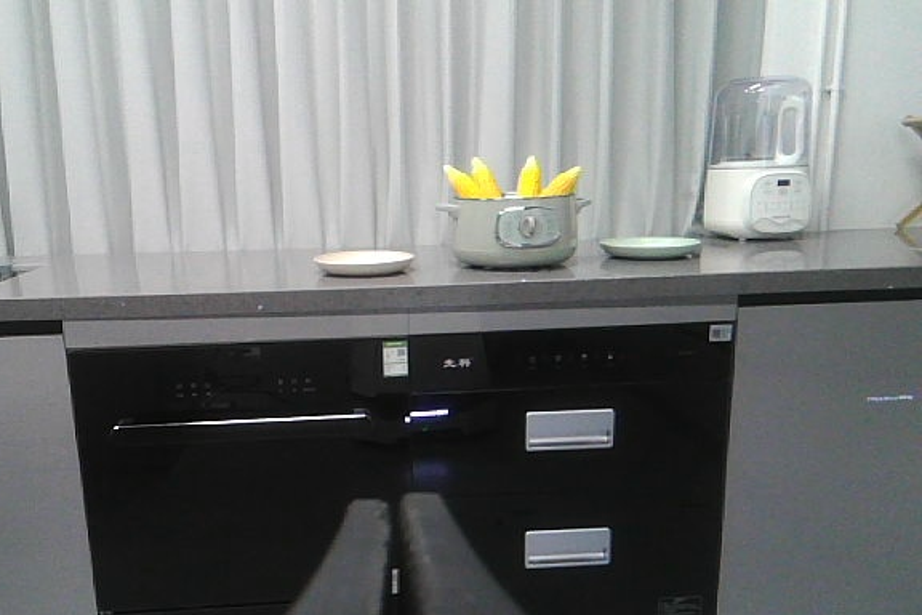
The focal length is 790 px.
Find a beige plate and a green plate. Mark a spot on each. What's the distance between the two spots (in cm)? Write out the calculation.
Beige plate: at (362, 261), depth ~ 158.4 cm
Green plate: at (650, 249), depth ~ 157.3 cm
Difference in the image plane ~ 57.0 cm
Depth difference = 158.4 - 157.3 = 1.1 cm
Total distance = sqrt(difference in the image plane**2 + depth difference**2) = sqrt(57.0**2 + 1.1**2) = 57.0 cm
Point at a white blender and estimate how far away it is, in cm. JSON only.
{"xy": [756, 159], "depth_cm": 187.1}
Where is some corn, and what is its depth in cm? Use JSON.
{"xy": [532, 180], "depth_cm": 161.7}
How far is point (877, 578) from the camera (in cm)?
157.8
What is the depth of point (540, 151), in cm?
196.6
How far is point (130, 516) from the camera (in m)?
1.42
